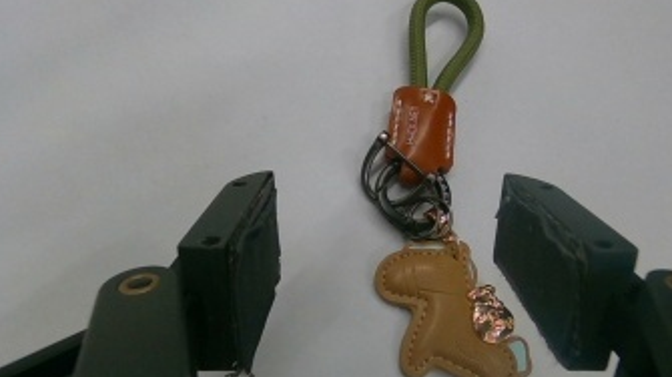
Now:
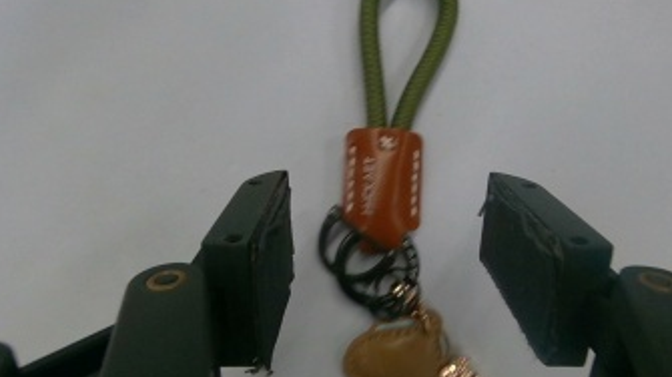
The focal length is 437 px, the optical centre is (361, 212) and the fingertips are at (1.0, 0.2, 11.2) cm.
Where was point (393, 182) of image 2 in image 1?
[432, 127]
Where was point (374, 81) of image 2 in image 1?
[419, 58]
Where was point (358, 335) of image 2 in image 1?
[390, 253]
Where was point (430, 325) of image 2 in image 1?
[459, 251]
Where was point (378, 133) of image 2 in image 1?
[421, 91]
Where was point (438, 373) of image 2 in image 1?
[466, 295]
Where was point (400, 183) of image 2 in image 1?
[438, 130]
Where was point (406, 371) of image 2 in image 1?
[435, 289]
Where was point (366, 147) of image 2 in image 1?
[411, 99]
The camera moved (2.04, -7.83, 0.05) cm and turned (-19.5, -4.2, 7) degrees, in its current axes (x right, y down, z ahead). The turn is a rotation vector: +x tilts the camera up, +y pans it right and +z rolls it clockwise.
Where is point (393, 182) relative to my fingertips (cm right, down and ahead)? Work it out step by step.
Match in image 1: (432, 127)
Lens distortion: small
Corrected for the turn = (432, 127) rotated by (19.5, 4.2, -7) degrees = (456, -60)
Disparity in y = -60 - 182 = -242 px
Pixels from centre = -60 - 212 = -272 px
Depth = (focal length × move down - pixels from centre × move ahead) / disparity = (437 × (-7.83) - (-272) × 0.05) / (-242) = (-3421.71 - (-13.6)) / (-242) = -3408.11 / (-242) = 14.1 cm
Right of the camera = (x - centre x) × depth / focal length = (393 - 361) × 14.1 / 437 = 1.0 cm
Down from the camera = (y - centre y) × depth / focal length = (182 - 212) × 14.1 / 437 = -1.0 cm
Offset = (right, down, depth) - fingertips = (1.0, -1.0, 14.1) - (1.0, 0.2, 11.2) = (0.0, -1.2, 2.9) cm
Would the fingertips close on that exact spot? no
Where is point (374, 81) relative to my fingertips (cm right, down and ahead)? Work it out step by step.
Match in image 1: (419, 58)
Lens distortion: small
Corrected for the turn = (419, 58) rotated by (19.5, 4.2, -7) degrees = (434, -154)
Disparity in y = -154 - 81 = -235 px
Pixels from centre = -154 - 212 = -366 px
Depth = (focal length × move down - pixels from centre × move ahead) / disparity = (437 × (-7.83) - (-366) × 0.05) / (-235) = (-3421.71 - (-18.3)) / (-235) = -3403.41 / (-235) = 14.5 cm
Right of the camera = (x - centre x) × depth / focal length = (374 - 361) × 14.5 / 437 = 0.4 cm
Down from the camera = (y - centre y) × depth / focal length = (81 - 212) × 14.5 / 437 = -4.3 cm
Offset = (right, down, depth) - fingertips = (0.4, -4.3, 14.5) - (1.0, 0.2, 11.2) = (-0.6, -4.5, 3.3) cm
Would the fingertips close on that exact spot? no
